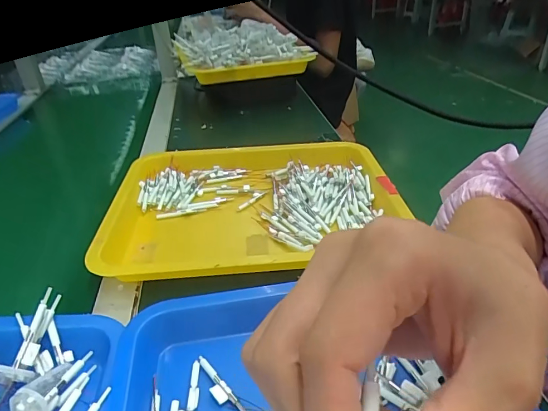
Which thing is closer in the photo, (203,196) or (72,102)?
(203,196)

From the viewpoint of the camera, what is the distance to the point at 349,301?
111 mm

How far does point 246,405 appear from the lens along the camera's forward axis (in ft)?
0.915

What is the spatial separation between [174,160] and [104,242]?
0.191 m

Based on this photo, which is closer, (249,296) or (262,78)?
(249,296)

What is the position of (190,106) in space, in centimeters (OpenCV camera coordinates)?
(-20.1, -23.8, 95.6)

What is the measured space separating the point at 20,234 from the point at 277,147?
908 millimetres

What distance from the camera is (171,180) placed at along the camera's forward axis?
20.47 inches

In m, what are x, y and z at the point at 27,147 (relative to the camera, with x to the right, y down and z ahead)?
(-0.654, -0.153, 1.056)

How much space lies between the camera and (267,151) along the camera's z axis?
576 millimetres

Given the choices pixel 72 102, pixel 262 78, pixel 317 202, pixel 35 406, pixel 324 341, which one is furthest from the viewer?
pixel 72 102

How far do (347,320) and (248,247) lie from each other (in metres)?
0.328

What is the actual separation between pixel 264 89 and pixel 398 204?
47.0 centimetres

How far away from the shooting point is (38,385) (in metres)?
0.275

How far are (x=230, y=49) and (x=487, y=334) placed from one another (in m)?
0.776

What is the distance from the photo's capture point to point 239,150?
0.571 meters

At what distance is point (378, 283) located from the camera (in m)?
0.110

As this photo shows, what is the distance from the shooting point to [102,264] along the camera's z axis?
366 mm

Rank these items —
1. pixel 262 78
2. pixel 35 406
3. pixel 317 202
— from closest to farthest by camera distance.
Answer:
pixel 35 406 < pixel 317 202 < pixel 262 78

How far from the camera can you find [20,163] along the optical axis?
1064mm

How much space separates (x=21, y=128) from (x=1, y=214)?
244 millimetres

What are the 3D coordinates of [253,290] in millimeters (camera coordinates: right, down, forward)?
(-17, 72, 336)

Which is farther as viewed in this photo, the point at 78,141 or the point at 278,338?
the point at 78,141
